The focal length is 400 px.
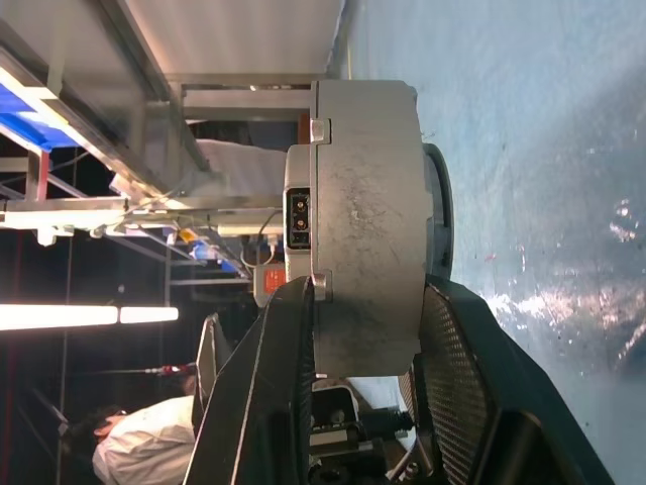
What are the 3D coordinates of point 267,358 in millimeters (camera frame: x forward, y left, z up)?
(68, 8, -20)

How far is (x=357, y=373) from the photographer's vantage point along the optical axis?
10.0cm

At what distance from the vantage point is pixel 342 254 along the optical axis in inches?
3.49

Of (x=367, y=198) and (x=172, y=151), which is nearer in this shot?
(x=367, y=198)

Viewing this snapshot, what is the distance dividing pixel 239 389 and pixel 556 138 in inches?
6.60

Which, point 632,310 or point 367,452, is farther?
point 367,452

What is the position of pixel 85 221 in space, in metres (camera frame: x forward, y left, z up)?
(0.879, 0.516, 0.044)

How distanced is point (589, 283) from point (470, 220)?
99 mm

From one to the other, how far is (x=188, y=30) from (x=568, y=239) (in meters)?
0.821

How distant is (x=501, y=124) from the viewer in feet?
0.691

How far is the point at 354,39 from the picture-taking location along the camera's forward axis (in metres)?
0.625

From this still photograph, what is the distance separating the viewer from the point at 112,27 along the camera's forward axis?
2.191 ft

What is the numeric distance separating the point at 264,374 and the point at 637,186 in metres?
0.135

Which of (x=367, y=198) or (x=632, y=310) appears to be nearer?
(x=367, y=198)

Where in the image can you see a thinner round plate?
[440,232]

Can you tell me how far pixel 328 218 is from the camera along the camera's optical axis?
0.293ft

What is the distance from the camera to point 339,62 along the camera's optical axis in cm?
74.8

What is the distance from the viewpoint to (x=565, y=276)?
160 millimetres
